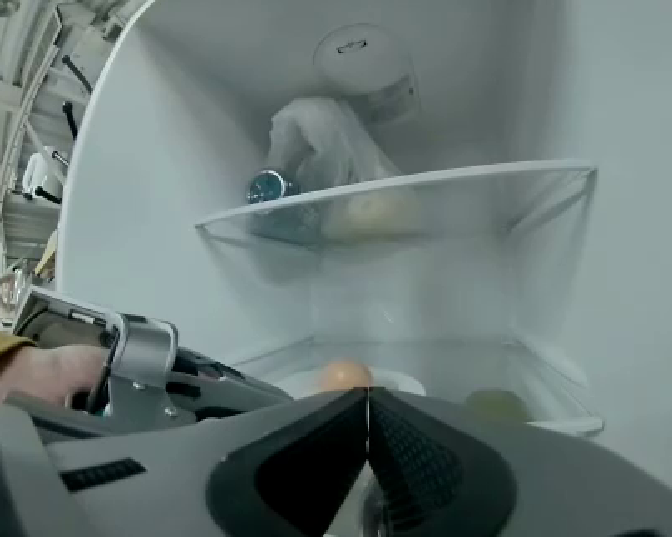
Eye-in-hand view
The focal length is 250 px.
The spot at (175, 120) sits 26cm from the camera.
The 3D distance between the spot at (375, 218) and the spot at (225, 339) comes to 28cm.
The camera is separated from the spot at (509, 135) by 31cm.
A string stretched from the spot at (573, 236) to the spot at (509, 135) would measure 23cm.
